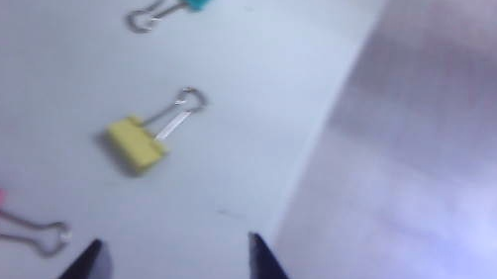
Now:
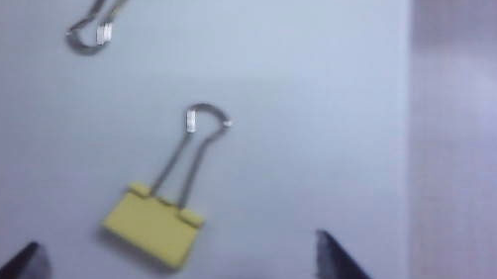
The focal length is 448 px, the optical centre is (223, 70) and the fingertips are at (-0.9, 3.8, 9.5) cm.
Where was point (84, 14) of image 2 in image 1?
[143, 8]
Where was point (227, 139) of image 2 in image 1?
[201, 113]
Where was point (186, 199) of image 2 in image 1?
[163, 137]
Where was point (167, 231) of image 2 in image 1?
[144, 149]
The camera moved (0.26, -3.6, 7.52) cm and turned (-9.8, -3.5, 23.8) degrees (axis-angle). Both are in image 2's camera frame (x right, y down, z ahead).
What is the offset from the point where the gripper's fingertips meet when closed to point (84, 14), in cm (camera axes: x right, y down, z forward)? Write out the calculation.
Same point in image 1: (143, 8)
Lens distortion: small
Without the rotation = (143, 8) rotated by (9.8, 3.5, -23.8) degrees = (134, -36)
Disparity in x = 134 - 84 = 50 px
Pixels from centre = 134 - 223 = -89 px
Depth = (focal length * move right - pixels from centre * move ahead) / disparity = (448 * 0.26 - (-89) * 7.52) / 50 = (116.48 - (-669.28)) / 50 = 785.76 / 50 = 15.7 cm
Right of the camera = (x - centre x) * depth / focal length = (84 - 223) * 15.7 / 448 = -4.9 cm
Down from the camera = (y - centre y) * depth / focal length = (14 - 70) * 15.7 / 448 = -2.0 cm
Offset = (right, down, depth) - fingertips = (-4.9, -2.0, 15.7) - (-0.9, 3.8, 9.5) = (-4.0, -5.8, 6.2) cm
Between the fingers? no
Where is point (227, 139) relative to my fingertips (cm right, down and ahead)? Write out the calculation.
Same point in image 1: (201, 113)
Lens distortion: small
Without the rotation = (201, 113) rotated by (9.8, 3.5, -23.8) degrees = (231, 38)
Disparity in y = 38 - 139 = -101 px
Pixels from centre = 38 - 70 = -32 px
Depth = (focal length * move down - pixels from centre * move ahead) / disparity = (448 * (-3.6) - (-32) * 7.52) / (-101) = (-1612.8 - (-240.64)) / (-101) = -1372.16 / (-101) = 13.6 cm
Right of the camera = (x - centre x) * depth / focal length = (227 - 223) * 13.6 / 448 = 0.1 cm
Down from the camera = (y - centre y) * depth / focal length = (139 - 70) * 13.6 / 448 = 2.1 cm
Offset = (right, down, depth) - fingertips = (0.1, 2.1, 13.6) - (-0.9, 3.8, 9.5) = (1.0, -1.7, 4.1) cm
Between the fingers? no
